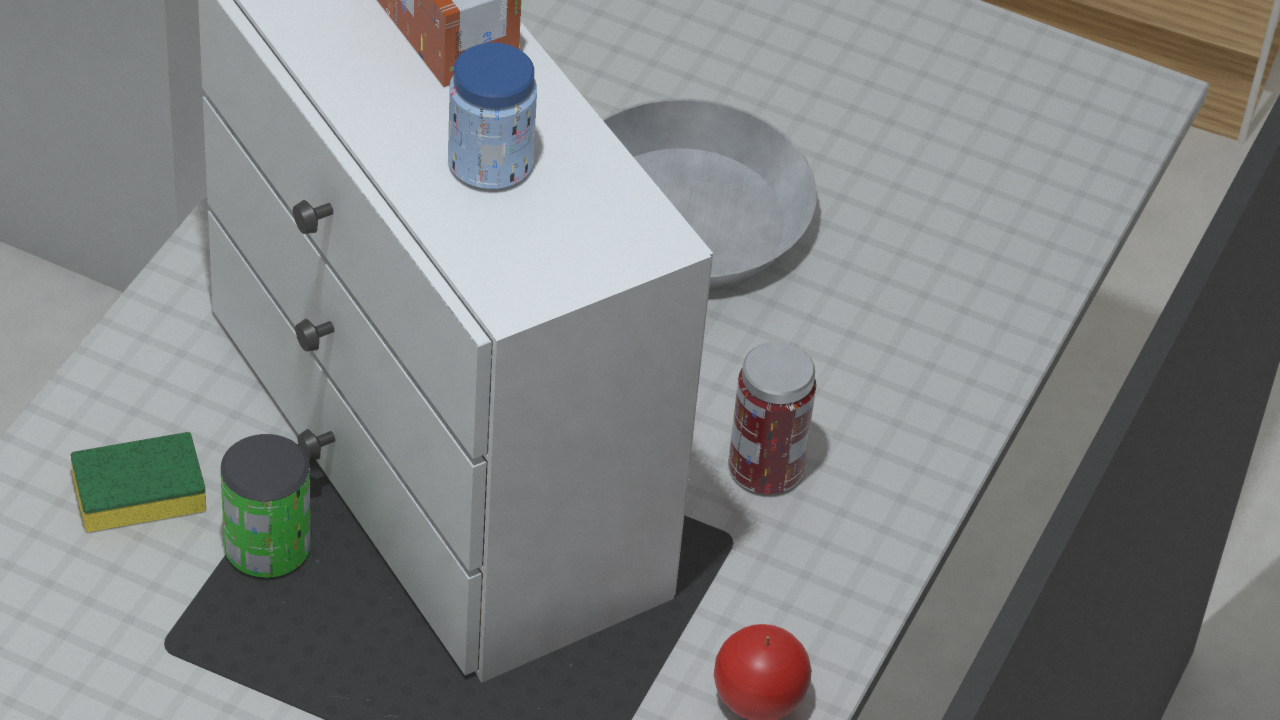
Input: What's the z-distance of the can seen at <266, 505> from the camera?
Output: 281 centimetres.
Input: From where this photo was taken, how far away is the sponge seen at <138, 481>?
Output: 291 centimetres.
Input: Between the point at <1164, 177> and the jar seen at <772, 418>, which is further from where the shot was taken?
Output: The point at <1164, 177>.
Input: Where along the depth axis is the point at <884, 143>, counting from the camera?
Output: 330 centimetres.
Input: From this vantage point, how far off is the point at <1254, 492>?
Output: 416 centimetres.
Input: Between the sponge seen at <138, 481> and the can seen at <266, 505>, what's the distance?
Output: 16 centimetres.
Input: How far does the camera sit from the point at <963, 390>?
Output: 309 centimetres.
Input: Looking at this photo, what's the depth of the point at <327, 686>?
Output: 281 centimetres.
